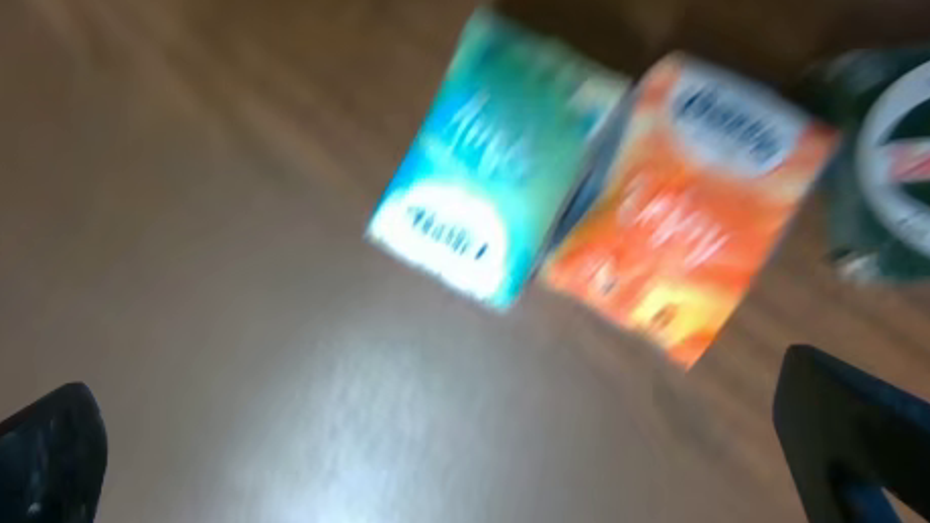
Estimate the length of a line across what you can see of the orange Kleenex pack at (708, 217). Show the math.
True span ≈ 5.0 cm
Endpoints: (604, 155), (769, 254)
Span in pixels = √((769 − 604)² + (254 − 155)²) = 192 px
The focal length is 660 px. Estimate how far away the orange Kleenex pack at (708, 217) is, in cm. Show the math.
Depth = focal length × true span ÷ span in pixels = 660 × 5.0 ÷ 192 = 17.2 cm
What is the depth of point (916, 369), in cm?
19.3
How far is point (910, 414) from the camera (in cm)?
7.2
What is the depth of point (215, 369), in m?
0.246
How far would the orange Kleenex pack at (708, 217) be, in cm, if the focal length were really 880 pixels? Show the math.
Depth = focal length × true span ÷ span in pixels = 880 × 5.0 ÷ 192 = 22.9 cm
